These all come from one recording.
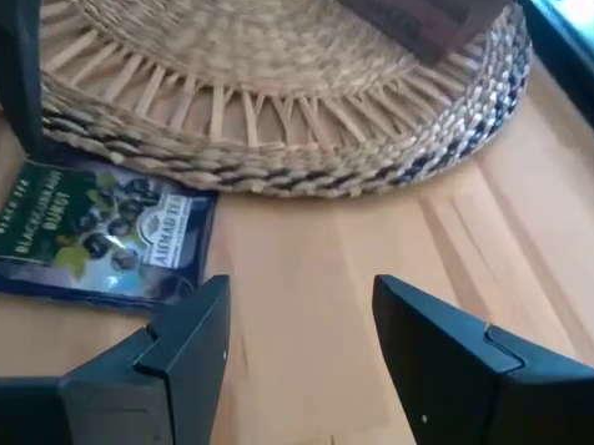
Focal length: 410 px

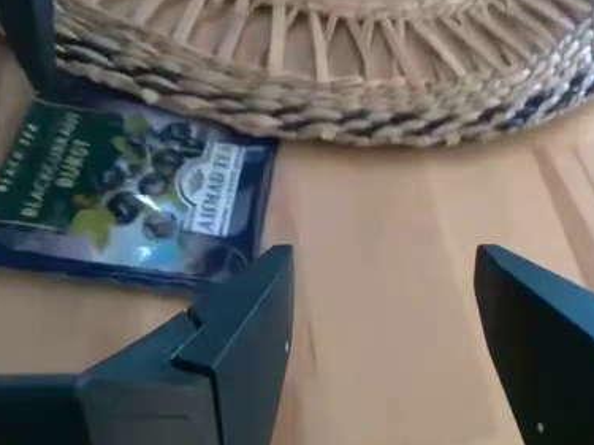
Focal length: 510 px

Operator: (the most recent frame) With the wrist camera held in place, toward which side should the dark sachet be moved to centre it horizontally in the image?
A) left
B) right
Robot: B)
